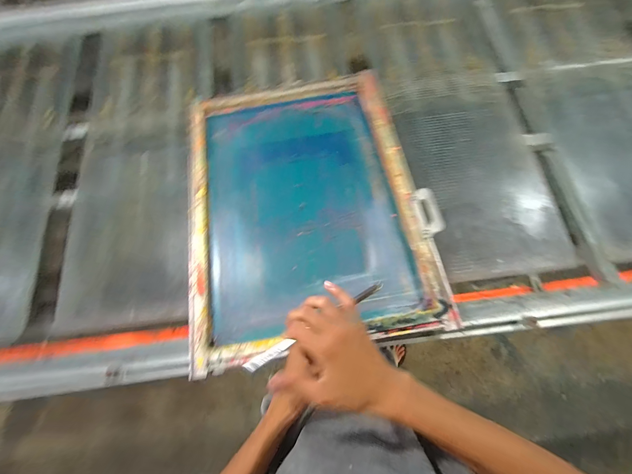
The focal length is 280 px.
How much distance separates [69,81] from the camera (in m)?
0.989

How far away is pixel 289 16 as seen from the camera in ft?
3.496

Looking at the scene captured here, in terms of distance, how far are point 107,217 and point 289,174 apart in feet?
1.819

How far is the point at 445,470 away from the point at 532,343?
4.409 feet

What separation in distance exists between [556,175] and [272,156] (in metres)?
0.875

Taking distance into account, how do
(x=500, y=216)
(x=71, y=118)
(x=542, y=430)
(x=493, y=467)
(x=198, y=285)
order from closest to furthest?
1. (x=493, y=467)
2. (x=198, y=285)
3. (x=500, y=216)
4. (x=71, y=118)
5. (x=542, y=430)

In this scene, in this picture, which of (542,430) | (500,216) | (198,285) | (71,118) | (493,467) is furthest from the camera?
(542,430)

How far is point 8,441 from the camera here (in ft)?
4.246

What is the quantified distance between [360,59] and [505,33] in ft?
1.668

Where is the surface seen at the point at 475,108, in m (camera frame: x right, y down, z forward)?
(0.482, -0.389, 0.860)

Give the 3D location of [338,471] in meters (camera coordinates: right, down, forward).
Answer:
(0.024, 0.261, 0.316)

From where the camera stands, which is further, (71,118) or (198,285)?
(71,118)

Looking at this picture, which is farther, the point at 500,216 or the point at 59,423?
the point at 59,423

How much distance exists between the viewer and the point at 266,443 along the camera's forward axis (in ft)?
1.265

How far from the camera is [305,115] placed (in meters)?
0.910

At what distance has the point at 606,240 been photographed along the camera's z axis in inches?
29.59

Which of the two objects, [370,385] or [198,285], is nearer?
[370,385]

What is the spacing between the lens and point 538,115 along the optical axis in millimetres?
912

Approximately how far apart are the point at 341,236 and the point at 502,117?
602mm

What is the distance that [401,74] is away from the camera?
3.047ft

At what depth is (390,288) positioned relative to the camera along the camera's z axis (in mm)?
673

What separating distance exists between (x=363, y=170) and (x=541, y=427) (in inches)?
57.63

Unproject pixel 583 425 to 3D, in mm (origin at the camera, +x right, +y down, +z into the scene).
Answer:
(1191, 842, 1267)
